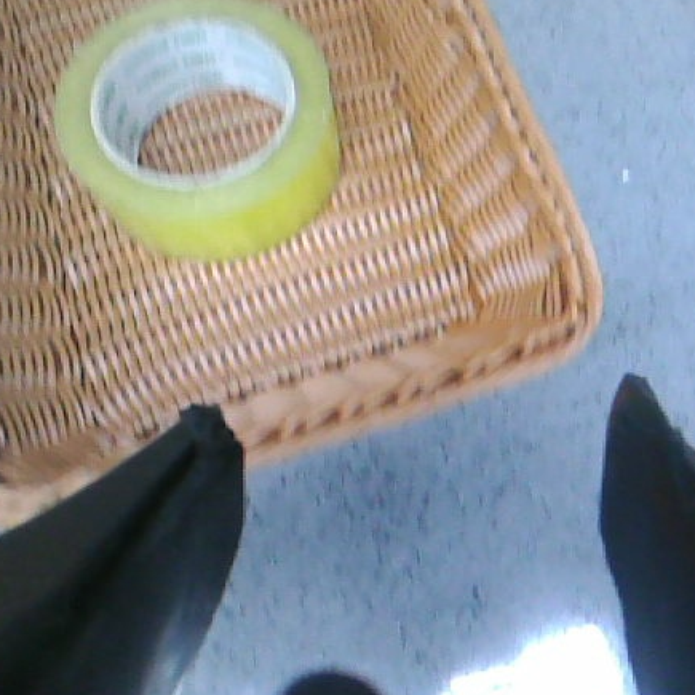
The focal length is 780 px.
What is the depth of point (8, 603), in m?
0.065
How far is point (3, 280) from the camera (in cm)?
31.5
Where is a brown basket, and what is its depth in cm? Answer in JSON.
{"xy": [443, 283], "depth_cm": 34.6}
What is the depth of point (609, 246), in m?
0.373
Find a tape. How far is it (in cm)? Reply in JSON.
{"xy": [187, 47], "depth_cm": 34.1}
